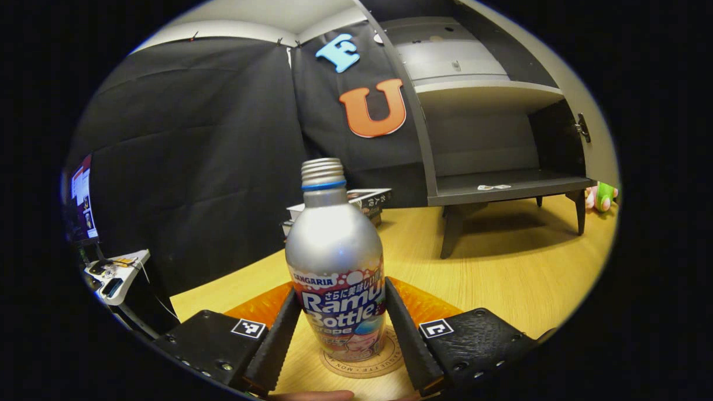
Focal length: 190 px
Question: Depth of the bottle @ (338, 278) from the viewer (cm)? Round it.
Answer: Approx. 9 cm.

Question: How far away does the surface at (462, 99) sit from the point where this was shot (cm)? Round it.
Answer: Approx. 26 cm.

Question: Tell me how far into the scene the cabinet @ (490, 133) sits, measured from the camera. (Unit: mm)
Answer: Approx. 378 mm.

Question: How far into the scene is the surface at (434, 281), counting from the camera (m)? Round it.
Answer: Approx. 0.26 m.

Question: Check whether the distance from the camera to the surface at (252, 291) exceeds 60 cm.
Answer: No.

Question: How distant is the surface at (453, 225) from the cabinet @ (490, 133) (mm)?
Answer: Approx. 327 mm.

